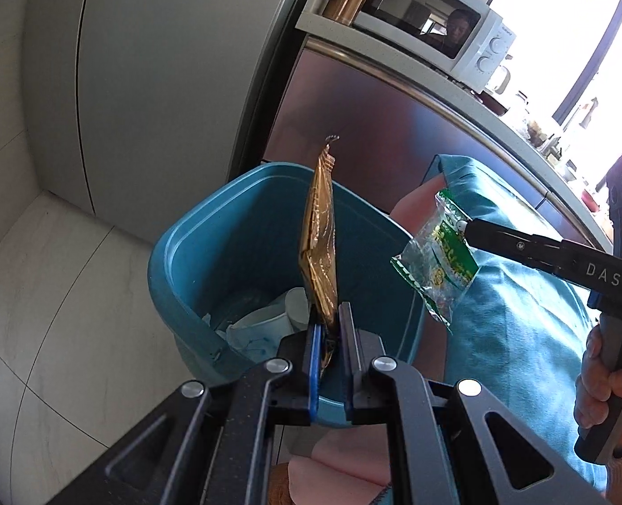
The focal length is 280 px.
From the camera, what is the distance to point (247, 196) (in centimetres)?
24.2

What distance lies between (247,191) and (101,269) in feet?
2.800

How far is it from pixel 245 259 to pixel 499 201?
328 mm

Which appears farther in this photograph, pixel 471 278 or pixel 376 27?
pixel 376 27

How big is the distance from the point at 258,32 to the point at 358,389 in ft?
1.630

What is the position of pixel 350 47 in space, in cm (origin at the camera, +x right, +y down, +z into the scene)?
(6.9, -38.7, 40.9)

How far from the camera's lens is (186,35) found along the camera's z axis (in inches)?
13.60

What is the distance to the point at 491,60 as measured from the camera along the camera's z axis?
48.6 centimetres

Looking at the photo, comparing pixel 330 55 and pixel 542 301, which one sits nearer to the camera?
pixel 542 301

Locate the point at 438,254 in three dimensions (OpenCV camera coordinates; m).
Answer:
(0.077, 0.001, 0.153)

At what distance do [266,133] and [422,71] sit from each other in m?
0.374

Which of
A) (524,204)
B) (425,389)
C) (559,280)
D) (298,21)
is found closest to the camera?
(425,389)

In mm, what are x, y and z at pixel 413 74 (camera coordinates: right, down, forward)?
(195, -346, 426)

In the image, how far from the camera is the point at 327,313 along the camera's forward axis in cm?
11.3

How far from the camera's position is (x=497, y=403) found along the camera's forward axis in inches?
2.12

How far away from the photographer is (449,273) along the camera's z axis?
152 mm

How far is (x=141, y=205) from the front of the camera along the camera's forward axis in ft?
2.256

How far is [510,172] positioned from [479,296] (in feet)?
1.808

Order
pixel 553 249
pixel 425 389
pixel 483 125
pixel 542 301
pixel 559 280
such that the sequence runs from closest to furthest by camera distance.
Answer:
pixel 425 389 → pixel 553 249 → pixel 542 301 → pixel 559 280 → pixel 483 125

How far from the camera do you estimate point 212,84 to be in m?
0.423

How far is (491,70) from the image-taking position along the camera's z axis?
20.02 inches

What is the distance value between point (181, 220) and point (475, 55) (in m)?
0.741

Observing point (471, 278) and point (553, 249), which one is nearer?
point (553, 249)
